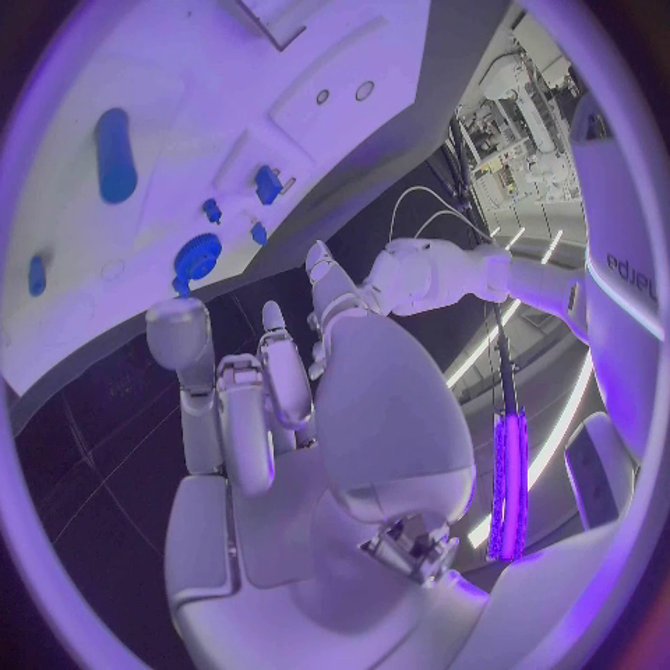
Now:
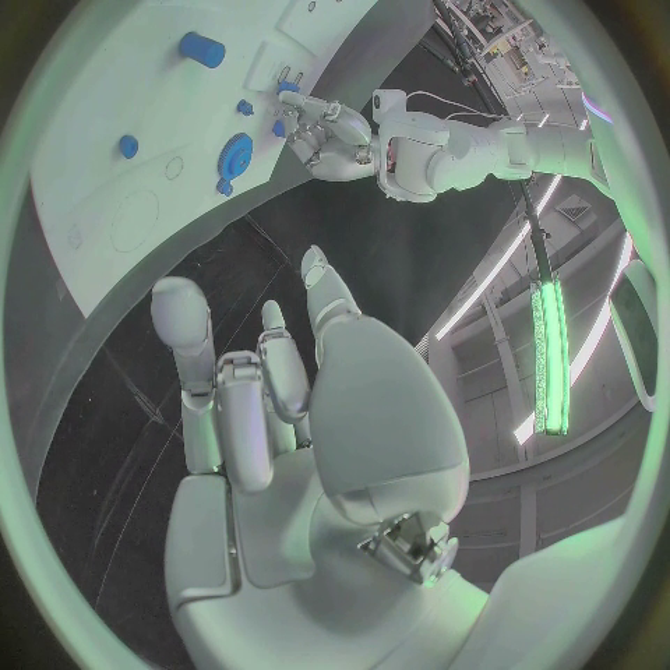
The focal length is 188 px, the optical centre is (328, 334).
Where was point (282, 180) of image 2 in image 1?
[257, 271]
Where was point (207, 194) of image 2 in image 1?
[158, 291]
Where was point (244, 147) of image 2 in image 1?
[210, 249]
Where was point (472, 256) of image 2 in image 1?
[438, 367]
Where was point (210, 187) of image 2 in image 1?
[162, 284]
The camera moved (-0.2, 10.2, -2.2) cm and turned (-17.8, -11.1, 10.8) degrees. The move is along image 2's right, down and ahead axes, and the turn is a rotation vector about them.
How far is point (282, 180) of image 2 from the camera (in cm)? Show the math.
Match in image 1: (257, 271)
Lens distortion: too large to triangulate
Estimated depth ≈ 43.8 cm
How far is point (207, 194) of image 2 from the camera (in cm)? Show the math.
Match in image 1: (158, 291)
Lens distortion: too large to triangulate
Estimated depth ≈ 21.4 cm
